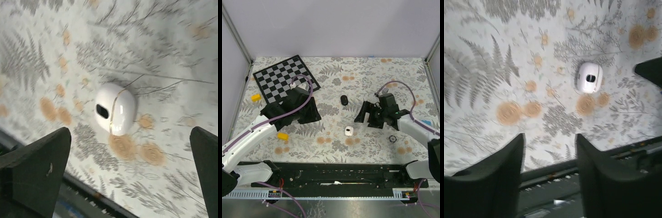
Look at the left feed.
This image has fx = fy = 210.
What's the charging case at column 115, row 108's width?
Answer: about 1.7 inches
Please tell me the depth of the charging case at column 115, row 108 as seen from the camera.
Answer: about 8.2 inches
